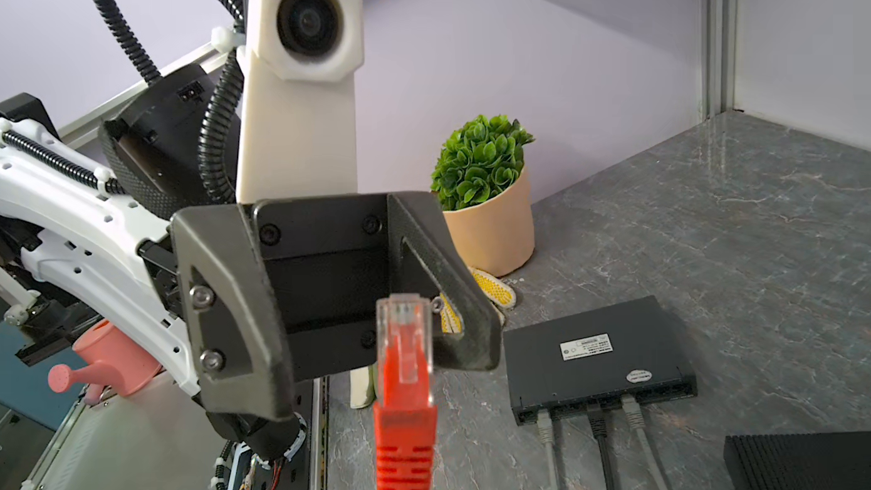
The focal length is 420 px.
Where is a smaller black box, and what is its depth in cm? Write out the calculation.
Pixel: (594, 355)
Endpoints: (590, 311), (606, 408)
Apparent size = √((606 − 590)² + (408 − 311)²) = 98 px
Actual size ≈ 10.3 cm
Distance = focal length × actual size / apparent size = 420 × 10.3 / 98 = 44.1 cm
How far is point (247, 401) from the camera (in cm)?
12.9
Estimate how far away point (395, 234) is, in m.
0.17
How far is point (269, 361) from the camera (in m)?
0.10
